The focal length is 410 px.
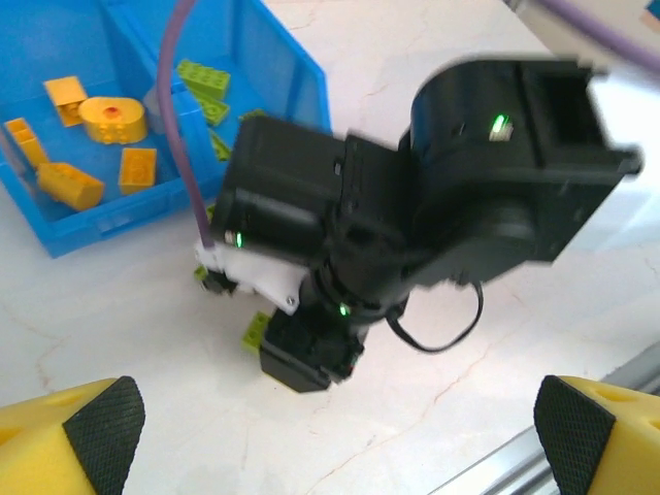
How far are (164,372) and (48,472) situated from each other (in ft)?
1.029

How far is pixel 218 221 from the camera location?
183 millimetres

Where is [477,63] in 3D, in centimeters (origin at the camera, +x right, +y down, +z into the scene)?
(5.9, -7.3, 16.0)

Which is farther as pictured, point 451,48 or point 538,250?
point 451,48

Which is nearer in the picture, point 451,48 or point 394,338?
point 394,338

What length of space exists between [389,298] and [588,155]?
0.390 feet

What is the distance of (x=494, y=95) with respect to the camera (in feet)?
0.494

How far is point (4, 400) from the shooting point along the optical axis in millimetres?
318

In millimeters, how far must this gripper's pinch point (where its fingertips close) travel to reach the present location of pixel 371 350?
325

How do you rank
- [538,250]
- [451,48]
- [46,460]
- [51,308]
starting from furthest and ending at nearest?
[451,48], [51,308], [538,250], [46,460]

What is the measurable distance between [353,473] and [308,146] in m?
0.296

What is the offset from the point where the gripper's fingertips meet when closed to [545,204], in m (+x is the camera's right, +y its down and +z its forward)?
(0.073, -0.050, 0.047)

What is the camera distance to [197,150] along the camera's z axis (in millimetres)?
379

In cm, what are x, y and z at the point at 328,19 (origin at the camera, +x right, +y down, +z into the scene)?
(-0.4, -37.9, 67.0)

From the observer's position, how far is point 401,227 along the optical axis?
0.171m

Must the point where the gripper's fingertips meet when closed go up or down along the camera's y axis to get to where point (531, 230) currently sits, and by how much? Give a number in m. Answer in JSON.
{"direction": "up", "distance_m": 0.041}

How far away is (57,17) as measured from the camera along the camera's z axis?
41.2 cm

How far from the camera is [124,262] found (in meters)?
0.393

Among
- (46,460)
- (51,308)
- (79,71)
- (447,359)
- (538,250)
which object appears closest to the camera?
(46,460)

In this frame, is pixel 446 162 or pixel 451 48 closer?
pixel 446 162

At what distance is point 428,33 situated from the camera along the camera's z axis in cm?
72.1

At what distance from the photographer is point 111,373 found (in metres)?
0.344

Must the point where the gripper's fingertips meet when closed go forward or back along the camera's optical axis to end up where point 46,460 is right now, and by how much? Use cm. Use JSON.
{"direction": "back", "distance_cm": 2.8}

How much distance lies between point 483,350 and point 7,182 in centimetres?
45.9

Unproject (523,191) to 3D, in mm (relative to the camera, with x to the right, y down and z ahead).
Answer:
(65, -19, 136)

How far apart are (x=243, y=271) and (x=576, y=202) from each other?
0.647 feet

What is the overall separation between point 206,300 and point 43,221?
0.492 ft
